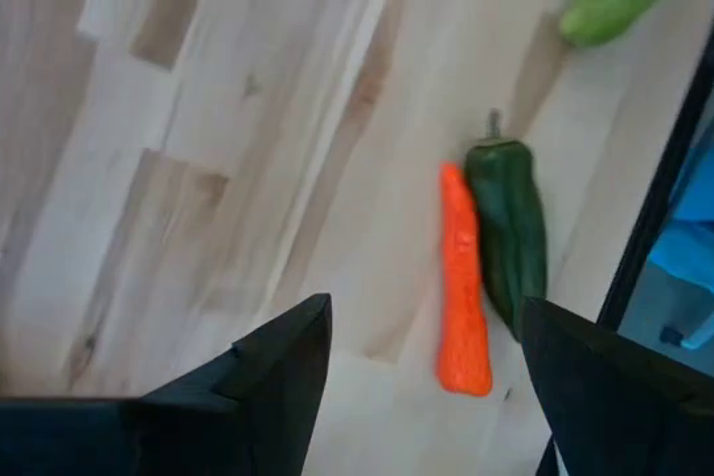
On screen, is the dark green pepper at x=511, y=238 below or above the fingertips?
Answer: Above.
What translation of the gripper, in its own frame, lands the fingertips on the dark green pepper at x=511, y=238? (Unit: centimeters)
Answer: Right 5.8 centimeters, down 2.9 centimeters, forward 14.4 centimeters.
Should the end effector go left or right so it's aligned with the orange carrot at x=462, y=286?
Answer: Right.
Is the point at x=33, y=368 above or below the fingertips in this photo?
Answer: Below.
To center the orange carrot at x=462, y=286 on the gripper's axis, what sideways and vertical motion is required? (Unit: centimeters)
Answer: Right 3.0 centimeters, down 5.8 centimeters.
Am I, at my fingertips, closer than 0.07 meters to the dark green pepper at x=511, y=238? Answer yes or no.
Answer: No.
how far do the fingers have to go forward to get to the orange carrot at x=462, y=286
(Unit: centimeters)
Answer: 13.8 centimeters.
